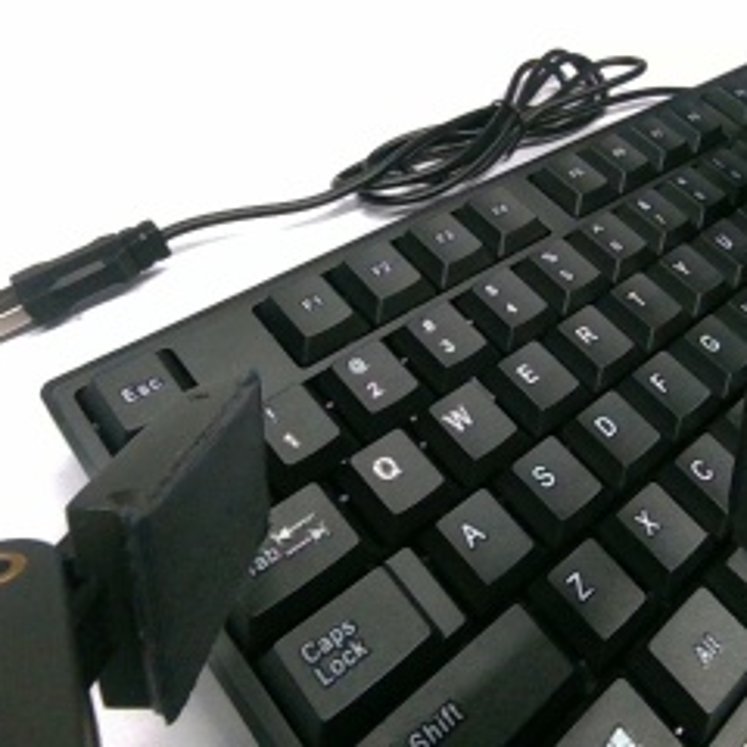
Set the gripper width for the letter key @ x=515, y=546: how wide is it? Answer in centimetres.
1.6 centimetres
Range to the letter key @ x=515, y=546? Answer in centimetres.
12.0 centimetres
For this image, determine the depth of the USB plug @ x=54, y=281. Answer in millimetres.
152 millimetres
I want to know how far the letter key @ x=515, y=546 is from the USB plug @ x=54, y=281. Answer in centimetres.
11.8 centimetres
